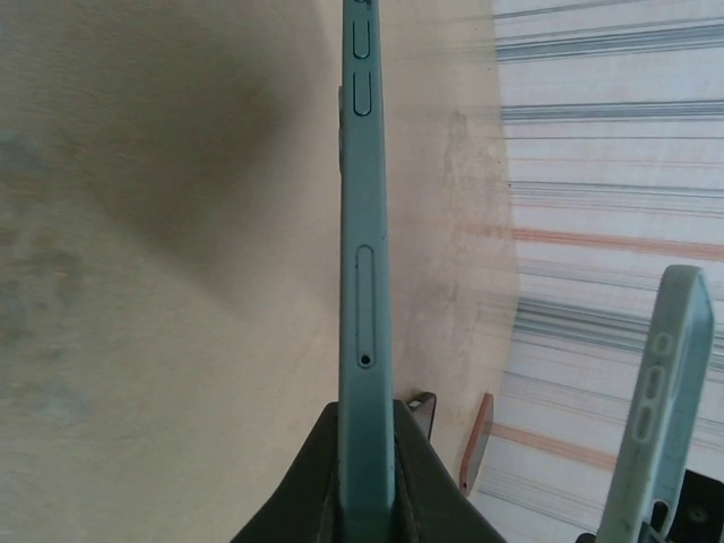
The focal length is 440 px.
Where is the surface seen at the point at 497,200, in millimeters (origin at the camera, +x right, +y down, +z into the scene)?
(174, -84, 548)

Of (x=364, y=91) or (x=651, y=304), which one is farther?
(x=651, y=304)

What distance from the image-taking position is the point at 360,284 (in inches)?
2.96

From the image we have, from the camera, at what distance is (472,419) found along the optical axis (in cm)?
62.7

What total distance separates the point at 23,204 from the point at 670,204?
0.66 m

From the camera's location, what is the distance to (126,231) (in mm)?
111

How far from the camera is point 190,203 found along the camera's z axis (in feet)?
0.42

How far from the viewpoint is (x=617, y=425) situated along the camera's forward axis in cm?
81.8

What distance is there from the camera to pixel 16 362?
0.09m

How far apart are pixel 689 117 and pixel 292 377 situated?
1.571 feet

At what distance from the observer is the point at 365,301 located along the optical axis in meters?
0.07

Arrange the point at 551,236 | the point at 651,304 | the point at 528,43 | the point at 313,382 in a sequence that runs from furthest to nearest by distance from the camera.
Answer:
the point at 651,304 > the point at 551,236 > the point at 528,43 > the point at 313,382

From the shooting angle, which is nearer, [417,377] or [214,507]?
[214,507]

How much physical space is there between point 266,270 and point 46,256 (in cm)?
7.7

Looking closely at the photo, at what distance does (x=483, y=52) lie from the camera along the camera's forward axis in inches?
15.59

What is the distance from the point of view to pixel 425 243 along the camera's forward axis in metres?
0.33

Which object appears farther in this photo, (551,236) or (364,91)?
(551,236)

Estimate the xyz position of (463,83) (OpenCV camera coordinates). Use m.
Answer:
(0.085, -0.149, 0.353)

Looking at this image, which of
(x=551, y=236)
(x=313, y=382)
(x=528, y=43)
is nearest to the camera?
(x=313, y=382)

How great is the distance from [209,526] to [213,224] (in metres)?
0.11

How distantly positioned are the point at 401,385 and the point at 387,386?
0.26 m

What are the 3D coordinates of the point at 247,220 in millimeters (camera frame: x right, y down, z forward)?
(-38, -17, 151)

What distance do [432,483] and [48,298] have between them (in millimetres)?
90
